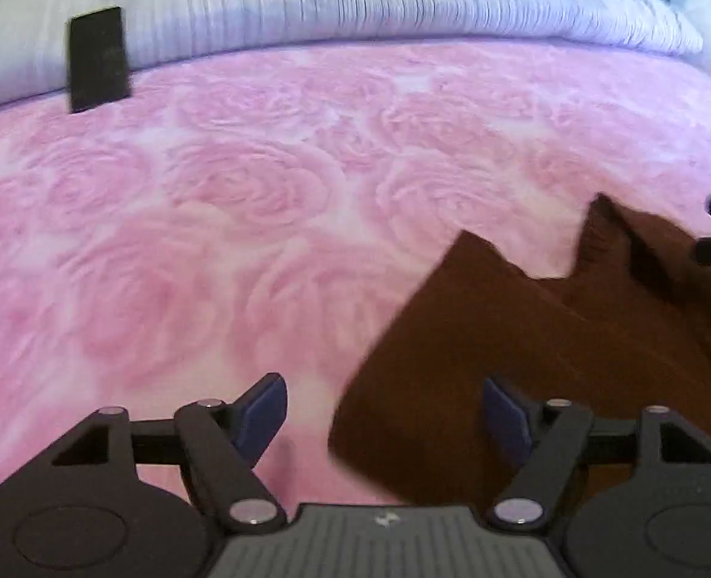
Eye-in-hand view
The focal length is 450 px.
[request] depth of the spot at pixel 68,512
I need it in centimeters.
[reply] I'd say 5.4cm.
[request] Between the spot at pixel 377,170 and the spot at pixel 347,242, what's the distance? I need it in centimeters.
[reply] I get 7.9cm.
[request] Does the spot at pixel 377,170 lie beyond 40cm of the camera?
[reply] No
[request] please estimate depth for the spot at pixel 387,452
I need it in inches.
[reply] Approximately 5.9in.
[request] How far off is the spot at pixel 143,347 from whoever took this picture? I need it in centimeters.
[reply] 18.8cm or so.
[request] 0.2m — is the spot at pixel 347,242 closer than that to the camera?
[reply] No
